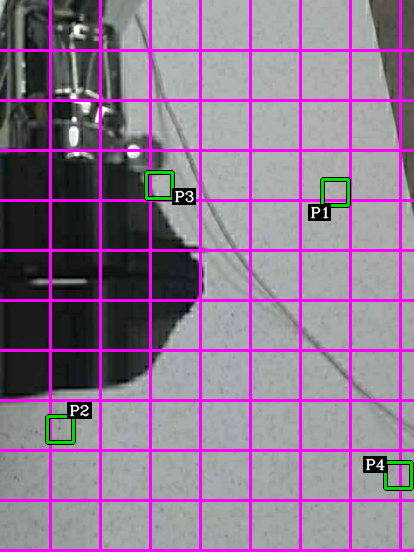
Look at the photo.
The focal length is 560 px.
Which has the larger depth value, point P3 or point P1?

Point P1.

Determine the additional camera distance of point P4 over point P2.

130 mm.

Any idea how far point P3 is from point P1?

180 mm.

